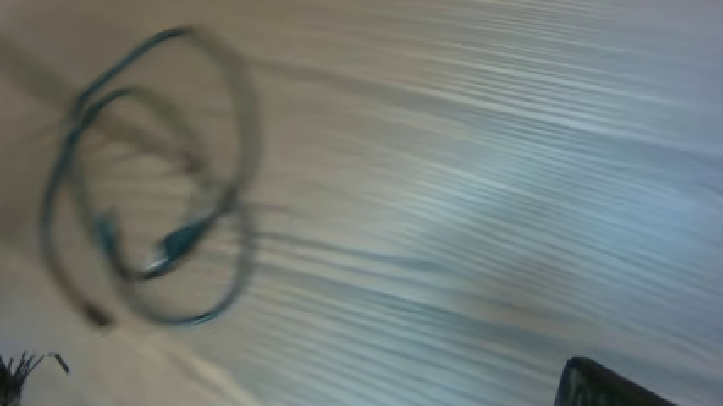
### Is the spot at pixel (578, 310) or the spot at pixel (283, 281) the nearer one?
the spot at pixel (578, 310)

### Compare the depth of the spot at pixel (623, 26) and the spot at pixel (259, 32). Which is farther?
the spot at pixel (259, 32)

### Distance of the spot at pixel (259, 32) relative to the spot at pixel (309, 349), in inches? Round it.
9in

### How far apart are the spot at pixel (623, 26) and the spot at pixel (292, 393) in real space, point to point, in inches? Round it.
11in

